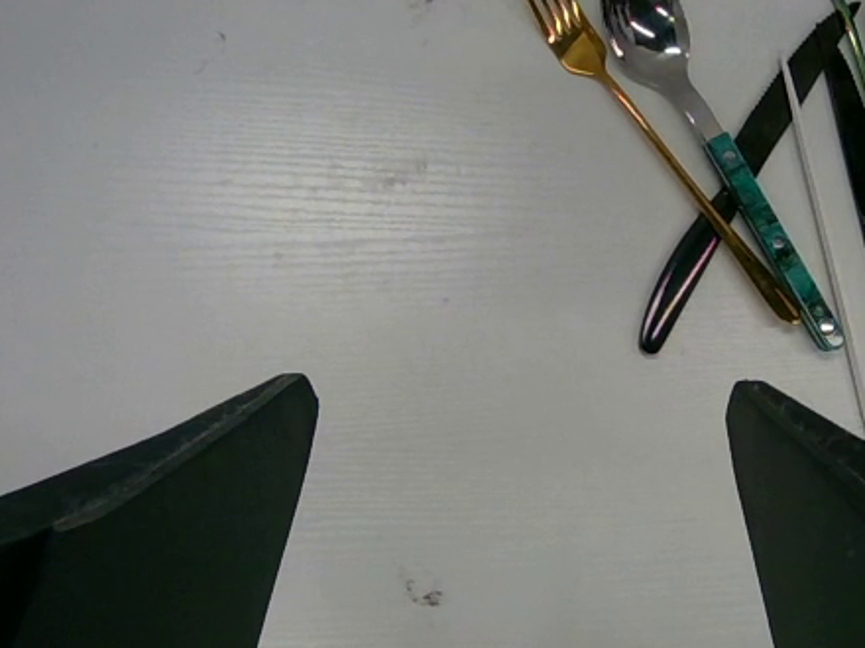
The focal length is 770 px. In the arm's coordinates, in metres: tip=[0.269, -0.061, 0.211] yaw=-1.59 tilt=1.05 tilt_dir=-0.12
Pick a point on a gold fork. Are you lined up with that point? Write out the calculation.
Gold fork: at (563, 20)
Spot straight below the gripper: (462, 416)
Offset right in the picture ≈ 0.042 m
Offset up in the picture ≈ 0.187 m
Picture right, in the arm's axes = (cos(yaw), sin(yaw)) = (cos(-1.59), sin(-1.59)) = (-0.019, -1.000)
Picture up, in the arm's axes = (-sin(yaw), cos(yaw)) = (1.000, -0.019)
Move = offset right × picture right + offset up × picture up = 0.042 × (-0.019, -1.000) + 0.187 × (1.000, -0.019) = (0.186, -0.046) m
New position = tip + move = (0.269, -0.061) + (0.186, -0.046) = (0.455, -0.107) m
Length of the move = √(0.186² + (-0.046)²) = 0.192 m
Lined up (within 0.02 m)? 0.192 ≥ 0.02, so no
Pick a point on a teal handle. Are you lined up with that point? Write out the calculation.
Teal handle: at (820, 323)
Spot straight below the gripper: (462, 416)
Offset right in the picture ≈ 0.163 m
Offset up in the picture ≈ 0.043 m
Picture right, in the arm's axes = (cos(yaw), sin(yaw)) = (cos(-1.59), sin(-1.59)) = (-0.019, -1.000)
Picture up, in the arm's axes = (-sin(yaw), cos(yaw)) = (1.000, -0.019)
Move = offset right × picture right + offset up × picture up = 0.163 × (-0.019, -1.000) + 0.043 × (1.000, -0.019) = (0.040, -0.164) m
New position = tip + move = (0.269, -0.061) + (0.040, -0.164) = (0.309, -0.225) m
Length of the move = √(0.040² + (-0.164)²) = 0.169 m
Lined up (within 0.02 m)? 0.169 ≥ 0.02, so no
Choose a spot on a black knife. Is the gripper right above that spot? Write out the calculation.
Black knife: at (767, 118)
Spot straight below the gripper: (462, 416)
Offset right in the picture ≈ 0.145 m
Offset up in the picture ≈ 0.145 m
Picture right, in the arm's axes = (cos(yaw), sin(yaw)) = (cos(-1.59), sin(-1.59)) = (-0.019, -1.000)
Picture up, in the arm's axes = (-sin(yaw), cos(yaw)) = (1.000, -0.019)
Move = offset right × picture right + offset up × picture up = 0.145 × (-0.019, -1.000) + 0.145 × (1.000, -0.019) = (0.142, -0.148) m
New position = tip + move = (0.269, -0.061) + (0.142, -0.148) = (0.411, -0.209) m
Length of the move = √(0.142² + (-0.148)²) = 0.205 m
Lined up (within 0.02 m)? 0.205 ≥ 0.02, so no
